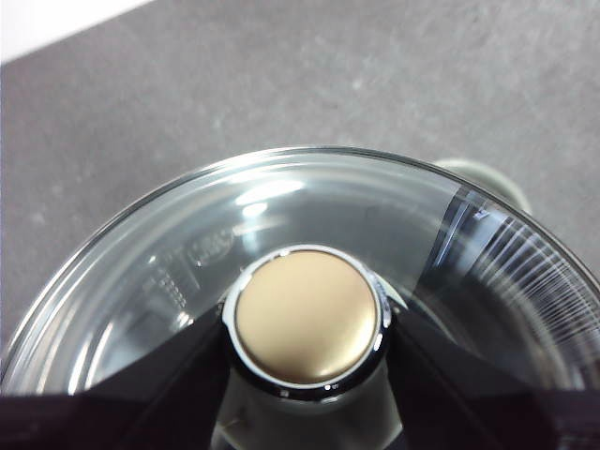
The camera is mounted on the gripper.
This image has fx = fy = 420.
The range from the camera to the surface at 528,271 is 17.4cm.
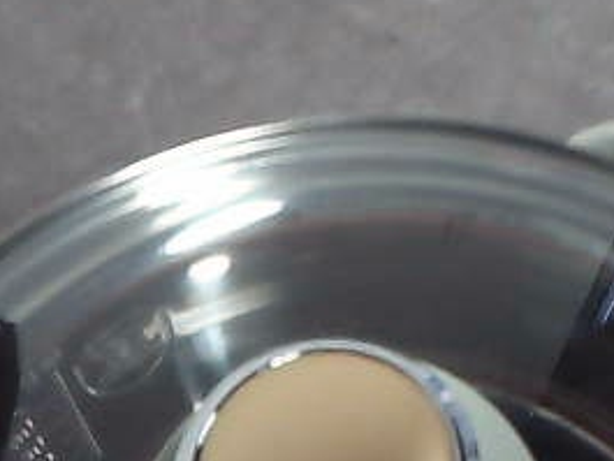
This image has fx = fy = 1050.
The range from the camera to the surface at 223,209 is 27.6cm.
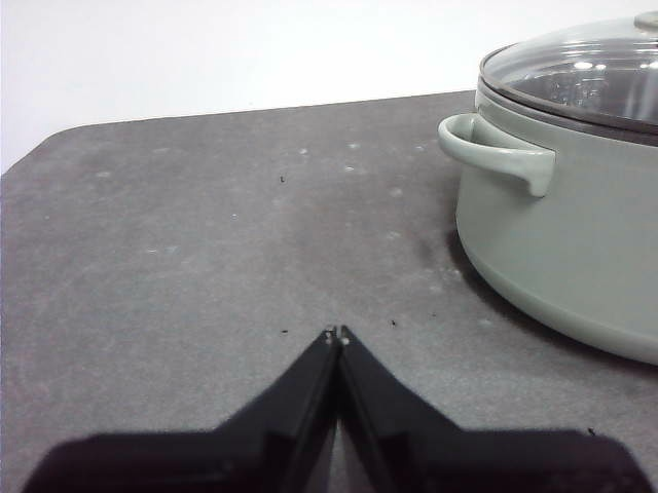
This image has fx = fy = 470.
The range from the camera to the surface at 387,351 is 29.0cm.
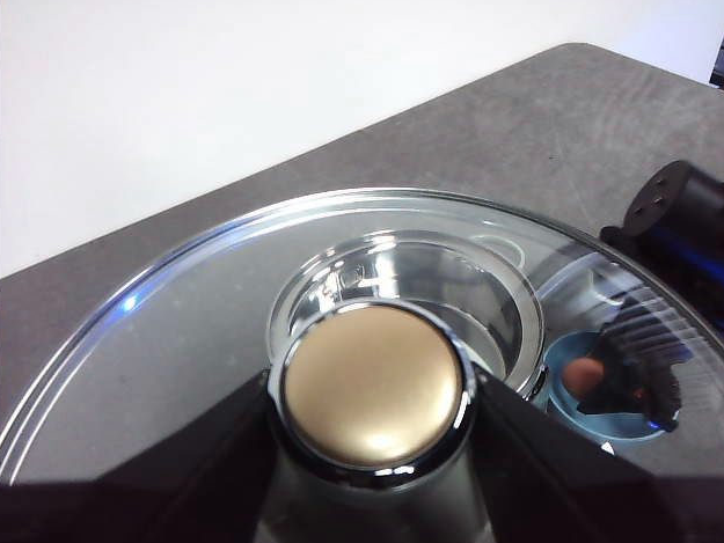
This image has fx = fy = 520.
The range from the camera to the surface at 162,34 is 70.6cm.
